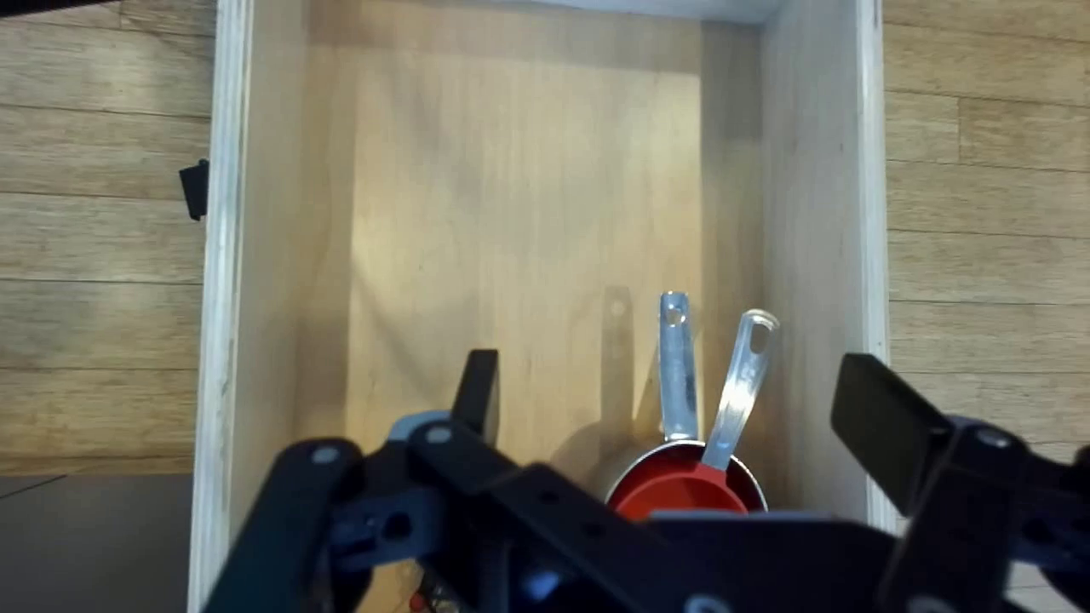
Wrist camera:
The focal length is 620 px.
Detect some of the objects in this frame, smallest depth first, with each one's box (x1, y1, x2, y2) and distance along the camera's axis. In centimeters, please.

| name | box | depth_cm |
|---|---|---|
| red measuring cup | [607, 293, 778, 520] | 28.2 |
| wooden drawer box | [190, 0, 892, 610] | 31.8 |
| black plastic clip | [179, 159, 209, 221] | 92.8 |

